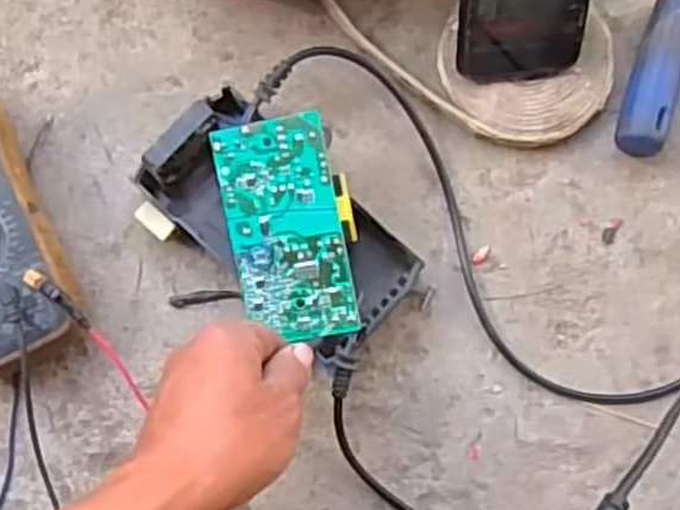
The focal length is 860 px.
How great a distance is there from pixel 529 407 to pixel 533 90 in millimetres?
204

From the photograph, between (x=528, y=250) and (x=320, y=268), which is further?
(x=528, y=250)

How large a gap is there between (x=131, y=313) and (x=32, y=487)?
12.3 centimetres

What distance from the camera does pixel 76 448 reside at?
1.732ft

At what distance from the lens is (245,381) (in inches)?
15.67

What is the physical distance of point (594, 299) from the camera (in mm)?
566

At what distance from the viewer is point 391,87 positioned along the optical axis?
567 mm

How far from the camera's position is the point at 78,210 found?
0.547 metres

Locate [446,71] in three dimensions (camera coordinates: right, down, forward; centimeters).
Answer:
(6.9, -11.8, 56.6)

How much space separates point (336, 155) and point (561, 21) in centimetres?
16.1

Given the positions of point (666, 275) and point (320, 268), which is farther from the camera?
point (666, 275)

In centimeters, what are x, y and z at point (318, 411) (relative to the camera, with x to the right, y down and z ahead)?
(-1.4, 9.8, 53.5)

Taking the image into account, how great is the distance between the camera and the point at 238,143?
501 mm

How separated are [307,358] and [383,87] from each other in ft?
0.650

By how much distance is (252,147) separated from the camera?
0.501 meters

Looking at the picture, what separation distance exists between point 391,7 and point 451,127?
0.294ft

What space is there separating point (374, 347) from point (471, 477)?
103 mm

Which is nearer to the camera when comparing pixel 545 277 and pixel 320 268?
pixel 320 268

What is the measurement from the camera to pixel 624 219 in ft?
1.880

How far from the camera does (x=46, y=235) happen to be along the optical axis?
50.7 cm

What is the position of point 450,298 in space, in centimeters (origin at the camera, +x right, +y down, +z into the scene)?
(7.1, 2.8, 55.6)
